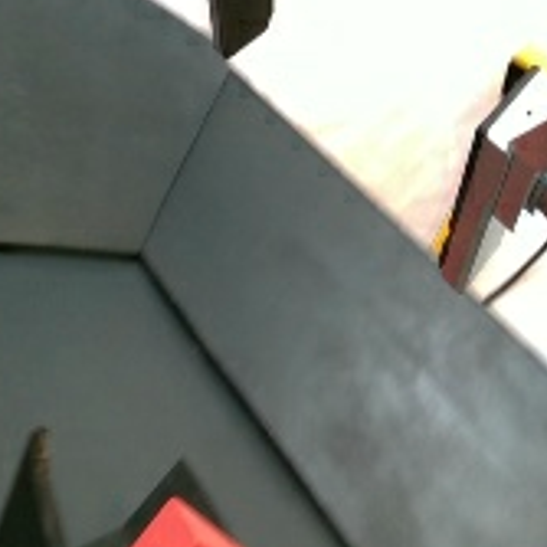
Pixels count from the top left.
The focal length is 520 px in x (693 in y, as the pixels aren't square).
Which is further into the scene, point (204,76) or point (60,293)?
Point (204,76)
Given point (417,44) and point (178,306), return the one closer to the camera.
Point (178,306)
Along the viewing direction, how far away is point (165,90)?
53.6 centimeters
